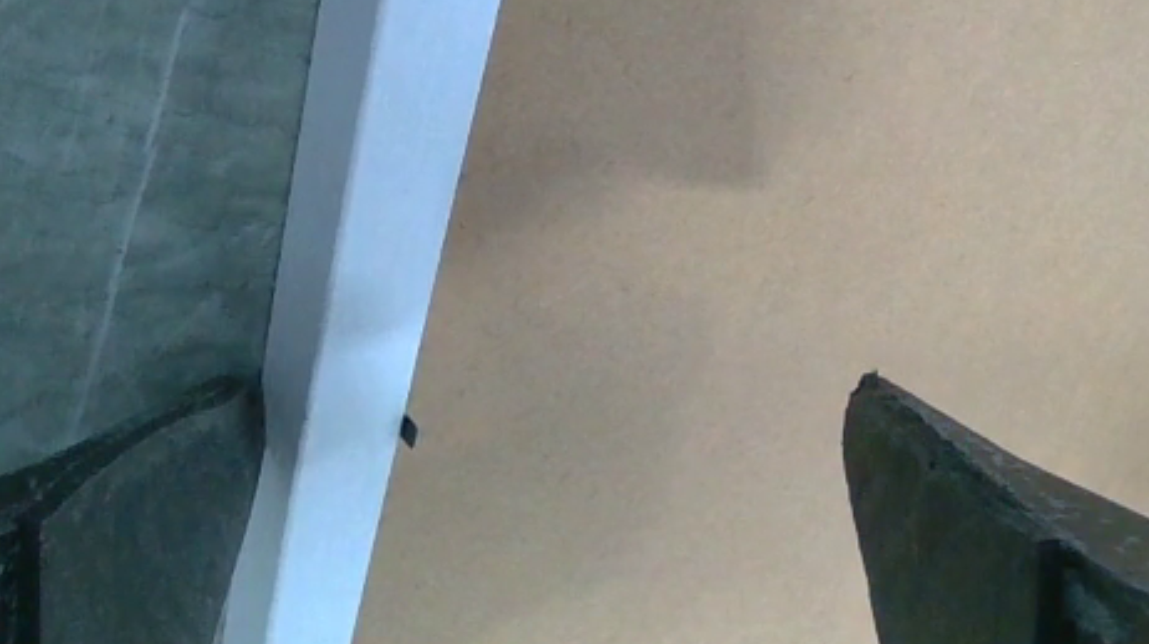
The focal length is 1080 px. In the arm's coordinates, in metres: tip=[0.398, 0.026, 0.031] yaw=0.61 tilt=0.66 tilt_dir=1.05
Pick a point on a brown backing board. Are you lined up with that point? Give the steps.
Brown backing board: at (993, 48)
Spot straight below the gripper: (480, 329)
Error right in the picture ≈ 0.109 m
Error up in the picture ≈ 0.019 m
Picture right, in the arm's axes = (cos(yaw), sin(yaw)) = (cos(0.61), sin(0.61)) = (0.820, 0.573)
Picture up, in the arm's axes = (-sin(yaw), cos(yaw)) = (-0.573, 0.820)
Move = error right × picture right + error up × picture up = 0.109 × (0.820, 0.573) + 0.019 × (-0.573, 0.820) = (0.078, 0.078) m
Goal = tip + move = (0.398, 0.026) + (0.078, 0.078) = (0.476, 0.104) m
Length of the move = √(0.078² + 0.078²) = 0.110 m
Lined up (within 0.02 m)? 0.110 ≥ 0.02, so no
